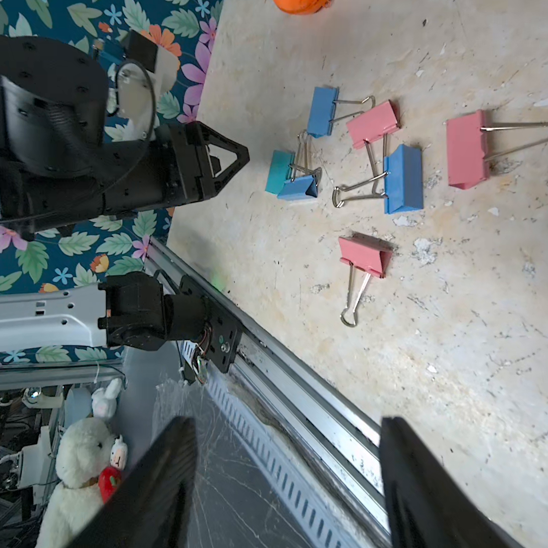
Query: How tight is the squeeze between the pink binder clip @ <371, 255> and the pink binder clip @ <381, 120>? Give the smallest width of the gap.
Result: About 0.08 metres.
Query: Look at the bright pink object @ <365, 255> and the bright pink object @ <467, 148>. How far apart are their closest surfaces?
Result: About 0.07 metres.
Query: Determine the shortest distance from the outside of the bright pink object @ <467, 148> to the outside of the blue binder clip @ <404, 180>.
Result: About 0.03 metres.
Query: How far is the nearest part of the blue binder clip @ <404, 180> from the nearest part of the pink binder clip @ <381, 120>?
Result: About 0.03 metres.
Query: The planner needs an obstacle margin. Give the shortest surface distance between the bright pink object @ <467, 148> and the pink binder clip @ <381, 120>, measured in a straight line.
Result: About 0.05 metres.
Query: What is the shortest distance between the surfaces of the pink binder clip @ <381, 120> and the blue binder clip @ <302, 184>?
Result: About 0.06 metres.
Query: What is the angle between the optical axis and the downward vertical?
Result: About 50 deg.
